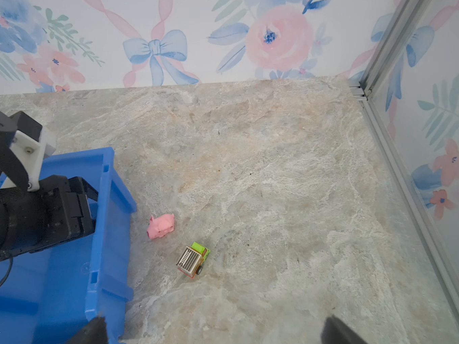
Robot, how far are your fingertips from the pink pig toy? Roughly is fine. Reply in plain English.
=> The Euclidean distance from the gripper fingertips to the pink pig toy is 0.28 m.
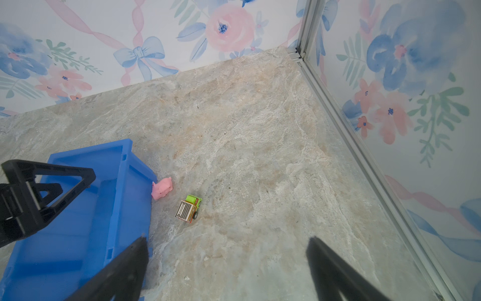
Robot, how far are your fingertips from the pink pig toy? Roughly is fine. Reply in plain English.
=> The Euclidean distance from the gripper fingertips to the pink pig toy is 0.29 m.
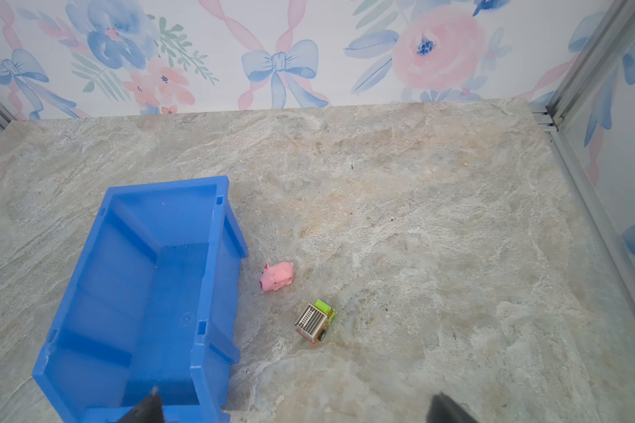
Robot, how far are your fingertips from the pink pig toy? Roughly is fine. Reply in plain English.
=> The Euclidean distance from the gripper fingertips to the pink pig toy is 0.26 m.
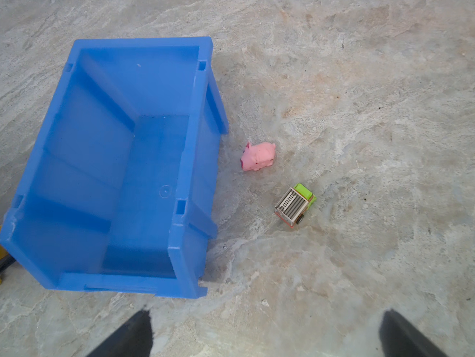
Robot, how far are your fingertips from the bin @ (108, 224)? Roughly is fine. Reply in plain English.
=> The Euclidean distance from the gripper fingertips to the bin is 0.29 m.
